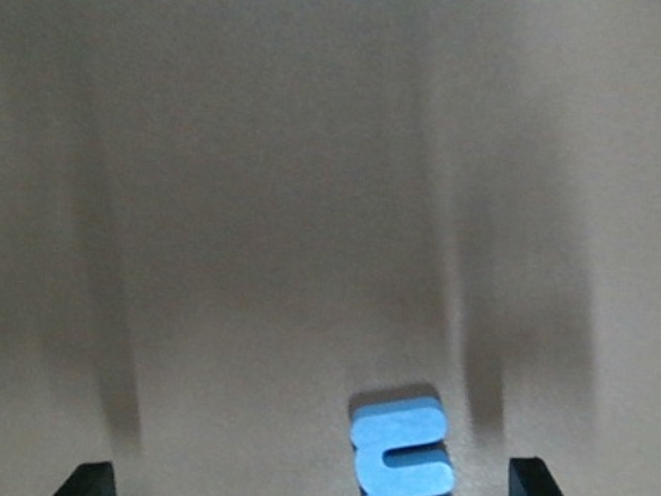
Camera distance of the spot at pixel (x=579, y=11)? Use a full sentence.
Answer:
The estimated depth of the spot at pixel (x=579, y=11) from the camera is 15.9 cm.
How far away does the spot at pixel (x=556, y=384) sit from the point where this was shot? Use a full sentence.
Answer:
From where the picture was taken, the spot at pixel (x=556, y=384) is about 16.9 cm away.
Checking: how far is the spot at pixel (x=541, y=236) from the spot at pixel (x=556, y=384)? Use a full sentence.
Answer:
Measured point to point, the spot at pixel (x=541, y=236) and the spot at pixel (x=556, y=384) are 3.8 cm apart.
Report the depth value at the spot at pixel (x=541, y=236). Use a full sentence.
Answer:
The distance between the lens and the spot at pixel (x=541, y=236) is 16.5 cm.
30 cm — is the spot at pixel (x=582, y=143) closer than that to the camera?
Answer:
yes
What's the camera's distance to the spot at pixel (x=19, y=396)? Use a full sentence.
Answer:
Along the camera's viewing axis, the spot at pixel (x=19, y=396) is 17.4 cm out.
